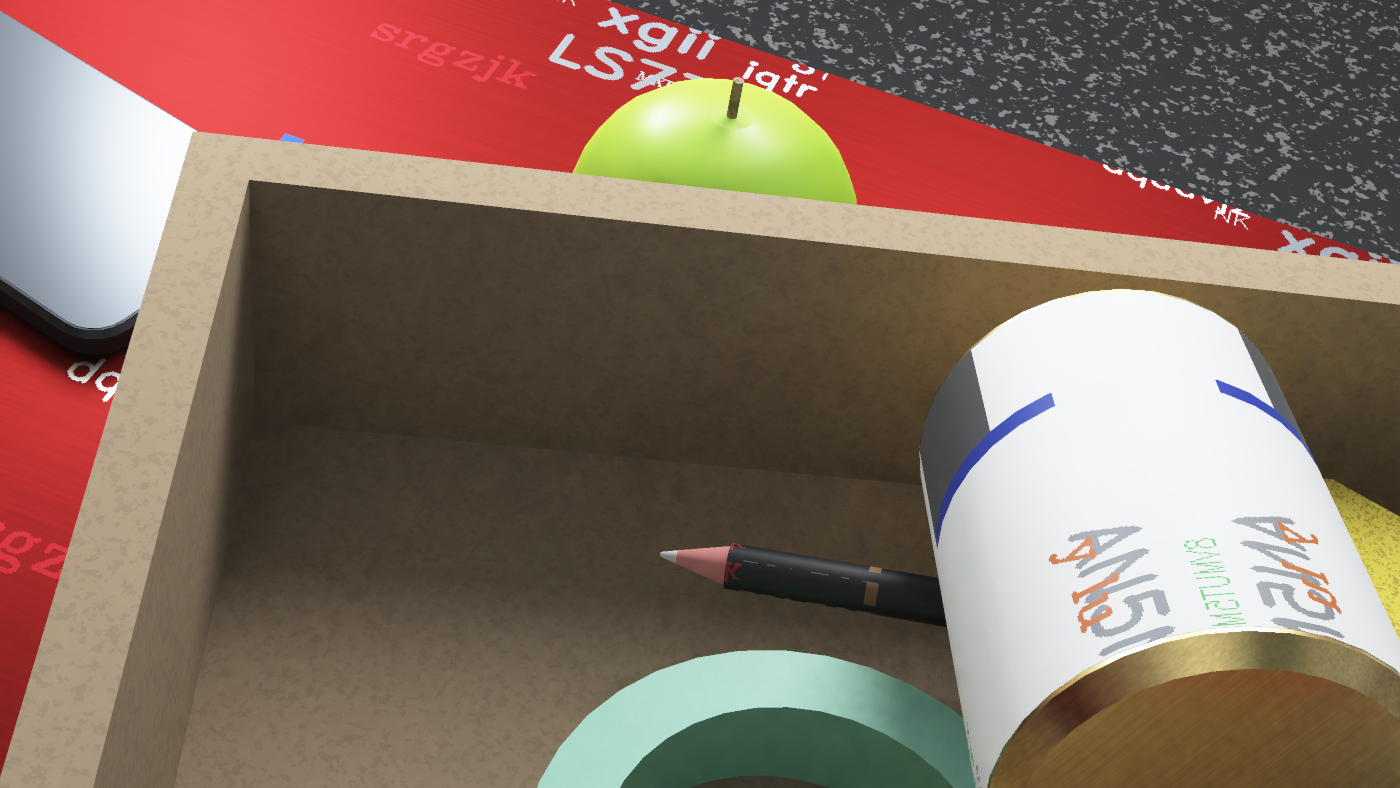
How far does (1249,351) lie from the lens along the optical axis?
0.37m

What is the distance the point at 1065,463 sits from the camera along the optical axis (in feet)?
1.10

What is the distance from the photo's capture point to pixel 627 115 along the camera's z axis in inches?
18.12

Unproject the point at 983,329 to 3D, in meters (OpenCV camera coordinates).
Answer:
(0.063, -0.014, 0.430)

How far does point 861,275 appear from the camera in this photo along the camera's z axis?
419mm

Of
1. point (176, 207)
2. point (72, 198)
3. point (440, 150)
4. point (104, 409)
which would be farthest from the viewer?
point (440, 150)

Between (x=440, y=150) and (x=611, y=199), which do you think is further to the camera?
(x=440, y=150)

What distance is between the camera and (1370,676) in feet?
0.97

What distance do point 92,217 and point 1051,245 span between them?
23.6 cm

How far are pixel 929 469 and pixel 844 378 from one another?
6.2 centimetres

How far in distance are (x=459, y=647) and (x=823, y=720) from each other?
81 millimetres

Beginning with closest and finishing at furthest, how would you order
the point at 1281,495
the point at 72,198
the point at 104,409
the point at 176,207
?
the point at 1281,495, the point at 176,207, the point at 104,409, the point at 72,198

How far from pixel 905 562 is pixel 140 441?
0.18m

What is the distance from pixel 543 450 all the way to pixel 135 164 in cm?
13.7

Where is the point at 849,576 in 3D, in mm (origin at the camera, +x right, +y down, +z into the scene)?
(31, 37, 398)

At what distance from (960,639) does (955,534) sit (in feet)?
0.07

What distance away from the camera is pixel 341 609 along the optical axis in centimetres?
41.5

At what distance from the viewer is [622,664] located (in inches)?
16.36

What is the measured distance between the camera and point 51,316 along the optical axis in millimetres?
458

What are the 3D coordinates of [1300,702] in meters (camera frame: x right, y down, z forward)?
(0.091, 0.047, 0.294)

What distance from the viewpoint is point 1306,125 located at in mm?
1888

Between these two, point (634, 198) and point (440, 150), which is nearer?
point (634, 198)

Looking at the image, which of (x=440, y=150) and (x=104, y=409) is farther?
(x=440, y=150)
